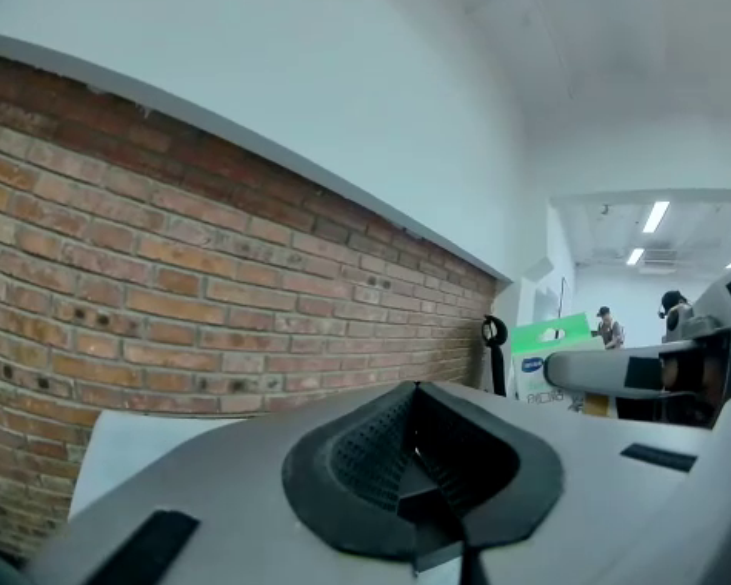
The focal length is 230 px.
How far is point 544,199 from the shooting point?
4.204 ft

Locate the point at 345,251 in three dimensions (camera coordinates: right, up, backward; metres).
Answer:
(-0.066, 0.131, -0.750)

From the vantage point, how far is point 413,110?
66.2 centimetres

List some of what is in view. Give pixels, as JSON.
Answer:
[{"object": "bandage box", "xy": [554, 336]}]

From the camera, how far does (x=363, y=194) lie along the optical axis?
0.628 metres

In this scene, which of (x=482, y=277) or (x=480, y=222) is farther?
(x=482, y=277)

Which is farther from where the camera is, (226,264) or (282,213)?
(282,213)

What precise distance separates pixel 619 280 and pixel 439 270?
21.147 feet

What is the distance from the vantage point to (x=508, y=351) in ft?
4.459

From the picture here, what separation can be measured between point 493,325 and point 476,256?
1.539 feet

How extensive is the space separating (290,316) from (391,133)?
0.630 metres

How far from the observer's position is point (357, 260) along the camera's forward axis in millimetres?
782

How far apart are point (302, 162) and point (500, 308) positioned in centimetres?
150.9

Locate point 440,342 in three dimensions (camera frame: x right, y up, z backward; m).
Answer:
(0.375, -0.261, -1.131)

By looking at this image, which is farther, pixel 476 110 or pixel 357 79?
pixel 476 110

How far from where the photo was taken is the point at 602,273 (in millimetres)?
4034

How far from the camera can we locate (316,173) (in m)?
0.554

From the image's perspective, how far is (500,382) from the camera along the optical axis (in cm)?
100.8
